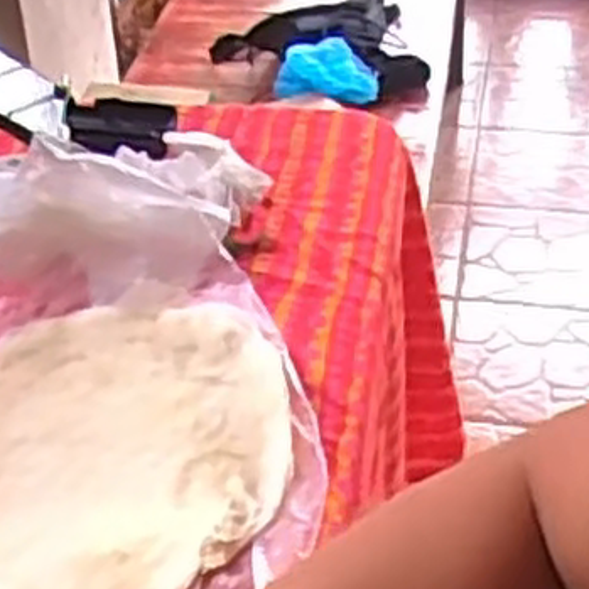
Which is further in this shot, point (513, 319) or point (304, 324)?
point (513, 319)

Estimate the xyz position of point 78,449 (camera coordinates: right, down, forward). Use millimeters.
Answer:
(-111, 80, 610)

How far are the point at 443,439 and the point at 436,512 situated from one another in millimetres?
612

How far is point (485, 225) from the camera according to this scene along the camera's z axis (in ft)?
7.265

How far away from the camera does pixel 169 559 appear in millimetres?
549

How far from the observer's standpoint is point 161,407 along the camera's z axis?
0.629 metres

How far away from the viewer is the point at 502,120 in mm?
2522

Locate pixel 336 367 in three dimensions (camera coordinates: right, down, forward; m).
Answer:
(0.023, 0.039, 0.657)

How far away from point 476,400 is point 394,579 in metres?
1.526

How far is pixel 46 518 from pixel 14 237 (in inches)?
7.71

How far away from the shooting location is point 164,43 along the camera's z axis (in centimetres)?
204.8

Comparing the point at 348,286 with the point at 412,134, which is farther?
the point at 412,134

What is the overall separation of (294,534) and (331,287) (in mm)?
203

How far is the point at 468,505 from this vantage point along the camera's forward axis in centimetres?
39.5

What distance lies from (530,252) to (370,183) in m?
1.387

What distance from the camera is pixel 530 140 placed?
2.441 m

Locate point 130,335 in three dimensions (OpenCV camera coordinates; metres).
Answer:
(-0.093, 0.023, 0.672)

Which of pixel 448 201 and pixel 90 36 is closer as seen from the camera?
pixel 90 36

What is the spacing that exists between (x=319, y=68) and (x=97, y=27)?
346mm

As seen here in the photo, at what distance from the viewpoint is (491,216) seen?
7.348 ft

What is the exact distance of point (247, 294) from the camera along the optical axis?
68.8 cm

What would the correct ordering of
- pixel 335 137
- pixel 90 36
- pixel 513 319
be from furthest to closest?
pixel 513 319 > pixel 90 36 > pixel 335 137

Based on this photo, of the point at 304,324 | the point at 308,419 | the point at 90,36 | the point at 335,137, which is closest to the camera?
the point at 308,419
